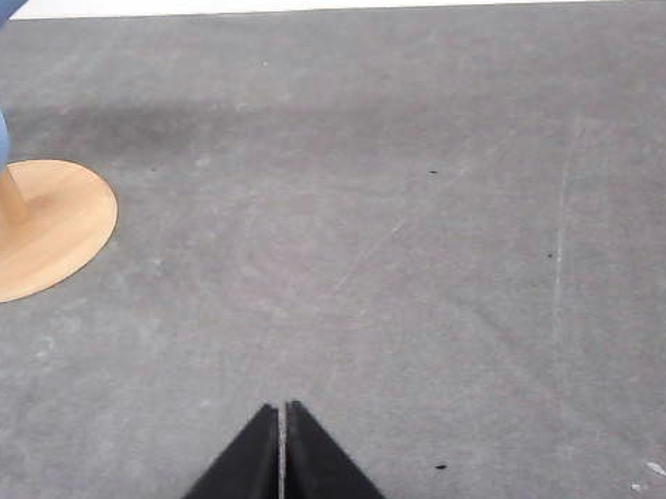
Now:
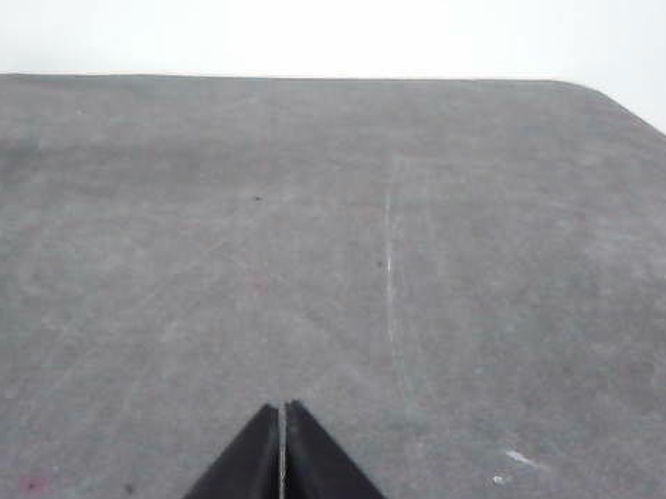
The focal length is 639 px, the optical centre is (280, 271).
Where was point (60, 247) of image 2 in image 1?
[265, 226]
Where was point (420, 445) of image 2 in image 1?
[571, 448]
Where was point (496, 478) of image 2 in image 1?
[634, 485]
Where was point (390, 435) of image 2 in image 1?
[545, 436]
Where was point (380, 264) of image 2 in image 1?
[550, 255]
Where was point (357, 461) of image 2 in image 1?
[515, 456]
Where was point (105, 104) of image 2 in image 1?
[289, 51]
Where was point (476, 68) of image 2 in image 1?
out of view
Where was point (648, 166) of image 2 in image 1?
out of view
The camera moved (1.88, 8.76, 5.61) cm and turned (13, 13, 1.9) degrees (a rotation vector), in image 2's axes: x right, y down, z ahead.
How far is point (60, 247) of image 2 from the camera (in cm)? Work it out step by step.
In image 1: (265, 226)
Lens distortion: small
Without the rotation = (265, 226) rotated by (-13, -13, -1.9) degrees = (116, 376)
Shift in y = 376 − 247 = 129 px
Pixels from centre = 376 − 271 = 105 px
Depth = (focal length × move down − pixels from centre × move ahead) / shift = (639 × 8.76 − 105 × 5.61) / 129 = (5597.64 − 589.05) / 129 = 5008.59 / 129 = 38.8 cm
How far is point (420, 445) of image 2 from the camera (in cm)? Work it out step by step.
In image 1: (571, 448)
Lens distortion: small
Without the rotation = (571, 448) rotated by (-13, -13, -1.9) degrees = (435, 589)
Shift in y = 589 − 445 = 144 px
Pixels from centre = 589 − 271 = 318 px
Depth = (focal length × move down − pixels from centre × move ahead) / shift = (639 × 8.76 − 318 × 5.61) / 144 = (5597.64 − 1783.98) / 144 = 3813.66 / 144 = 26.5 cm
